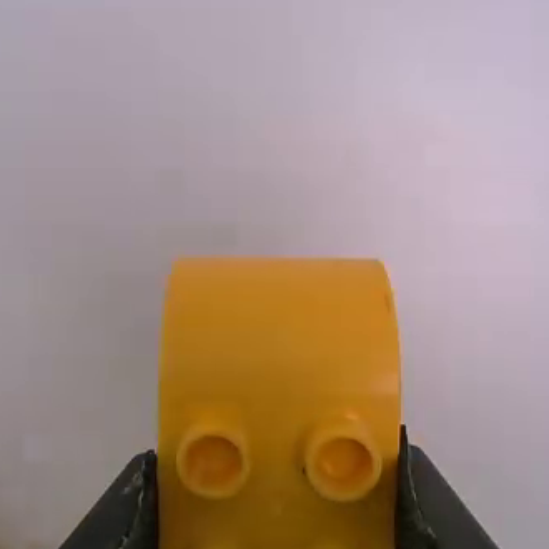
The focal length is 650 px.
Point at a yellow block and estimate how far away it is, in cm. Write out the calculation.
Location: (280, 355)
Edge pixels: (158, 451), (396, 451)
Apparent size = 396 - 158 = 238 px
True size ≈ 3.0 cm
Depth = focal length * true size / apparent size = 650 * 3.0 / 238 = 8.2 cm
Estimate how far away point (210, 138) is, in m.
0.165
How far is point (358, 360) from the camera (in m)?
0.082
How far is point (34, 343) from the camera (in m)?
0.173
